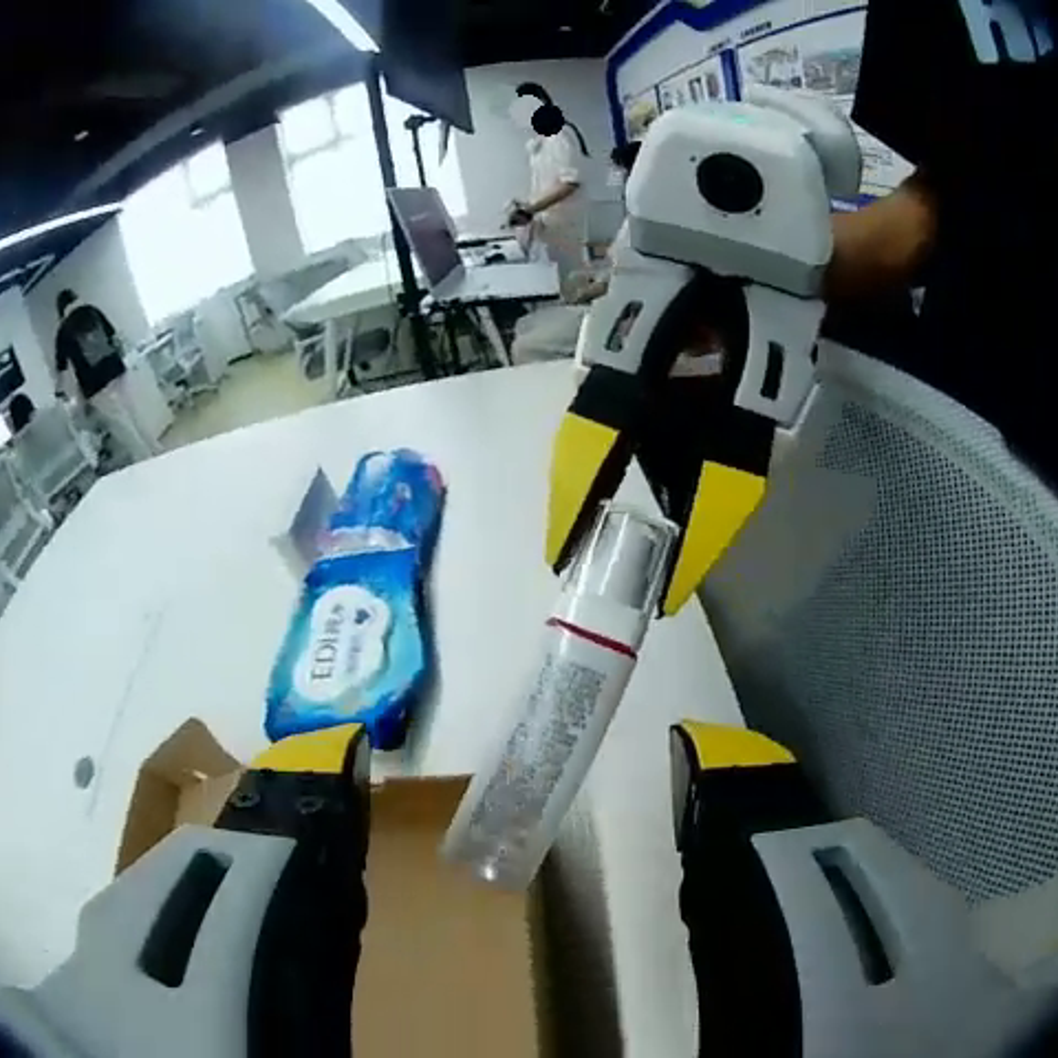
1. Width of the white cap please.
From the image, the width of the white cap is estimated at 2.4 centimeters.
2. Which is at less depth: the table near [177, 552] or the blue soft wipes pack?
Comparing the table and the blue soft wipes pack, the smaller distance from the camera belongs to the blue soft wipes pack.
